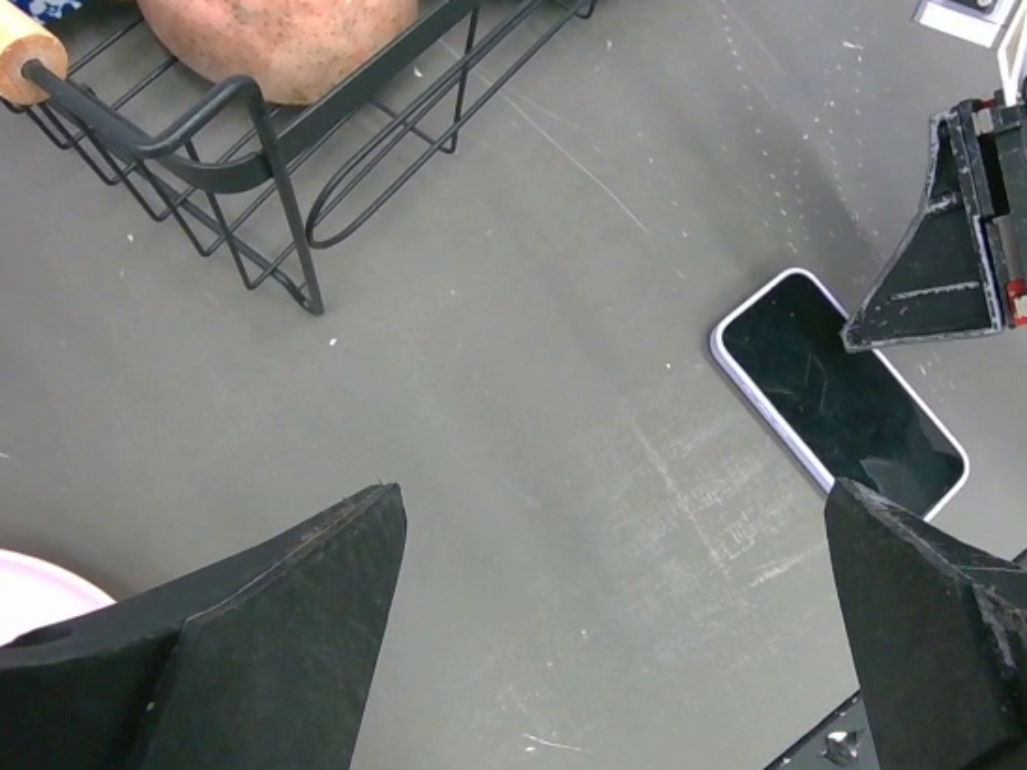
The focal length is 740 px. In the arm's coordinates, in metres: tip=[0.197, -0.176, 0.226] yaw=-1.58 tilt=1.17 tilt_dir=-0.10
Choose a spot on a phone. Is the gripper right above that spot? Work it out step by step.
Phone: pixel (842, 407)
Going straight down, the gripper lands at: (523, 574)
Gap right in the picture ≈ 0.166 m
Gap up in the picture ≈ 0.090 m
Picture right, in the arm's axes = (cos(yaw), sin(yaw)) = (cos(-1.58), sin(-1.58)) = (-0.009, -1.000)
Picture up, in the arm's axes = (-sin(yaw), cos(yaw)) = (1.000, -0.009)
Move = gap right × picture right + gap up × picture up = 0.166 × (-0.009, -1.000) + 0.090 × (1.000, -0.009) = (0.089, -0.167) m
Target = tip + move = (0.197, -0.176) + (0.089, -0.167) = (0.286, -0.343) m
Distance to move = √(0.089² + (-0.167)²) = 0.189 m
Lined up (within 0.02 m)? 0.189 ≥ 0.02, so no
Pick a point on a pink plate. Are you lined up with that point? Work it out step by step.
Pink plate: pixel (42, 594)
Going straight down, the gripper lands at: (523, 574)
Gap right in the picture ≈ -0.192 m
Gap up in the picture ≈ -0.014 m
Picture right, in the arm's axes = (cos(yaw), sin(yaw)) = (cos(-1.58), sin(-1.58)) = (-0.009, -1.000)
Picture up, in the arm's axes = (-sin(yaw), cos(yaw)) = (1.000, -0.009)
Move = gap right × picture right + gap up × picture up = -0.192 × (-0.009, -1.000) + (-0.014) × (1.000, -0.009) = (-0.012, 0.192) m
Target = tip + move = (0.197, -0.176) + (-0.012, 0.192) = (0.185, 0.016) m
Distance to move = √((-0.012)² + 0.192²) = 0.192 m
Lined up (within 0.02 m)? 0.192 ≥ 0.02, so no
